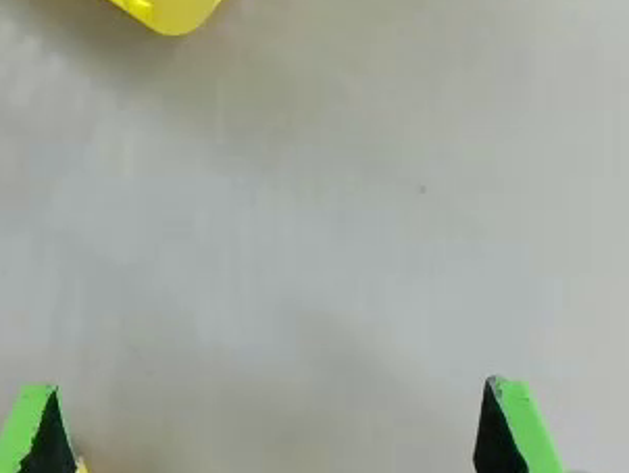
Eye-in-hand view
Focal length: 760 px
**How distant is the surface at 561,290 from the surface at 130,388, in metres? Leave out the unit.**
0.155

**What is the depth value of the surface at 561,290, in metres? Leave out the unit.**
0.265

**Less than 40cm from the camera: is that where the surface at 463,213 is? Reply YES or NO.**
YES

